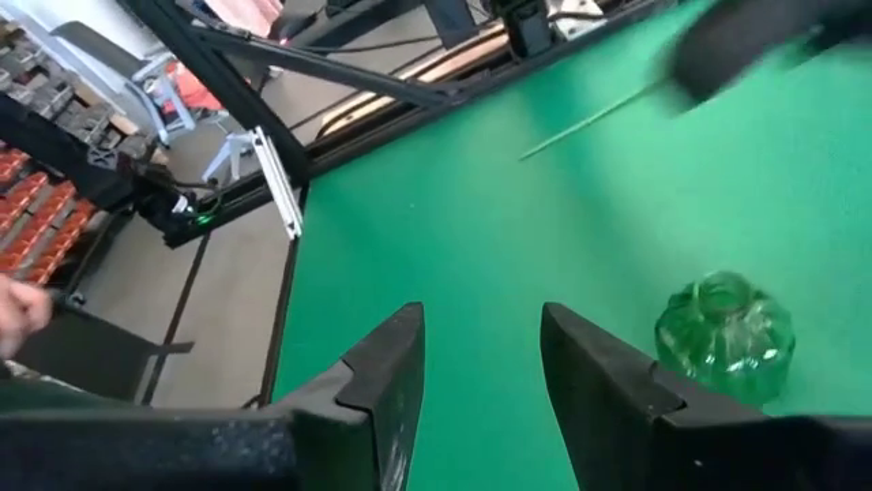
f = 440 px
How far away from the fingertips is the green vase at column 721, row 334? In centimeters, please.
Answer: 17.6 centimeters, roughly.
Where do I need to move, side to side and up and down, to be pointing at the loose stem at column 586, row 123? In centimeters, please.
Answer: Roughly 13.8 centimeters right and 1.7 centimeters up.
Please estimate how far the loose stem at column 586, row 123 lies ahead of the gripper tips along its pointing axis. In centimeters, please.
Answer: Estimated 37.7 centimeters.
